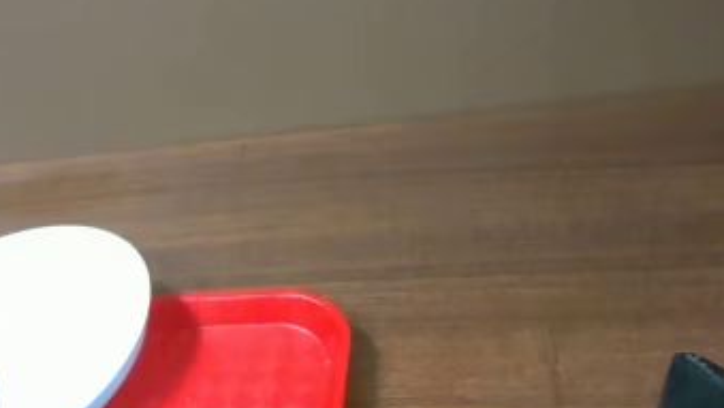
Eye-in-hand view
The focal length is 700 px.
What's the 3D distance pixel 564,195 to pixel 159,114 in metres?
0.374 meters
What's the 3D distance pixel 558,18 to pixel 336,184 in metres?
0.232 meters
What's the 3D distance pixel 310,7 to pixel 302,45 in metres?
0.036 meters
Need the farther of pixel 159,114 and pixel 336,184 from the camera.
Pixel 159,114
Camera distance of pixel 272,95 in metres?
0.624 meters
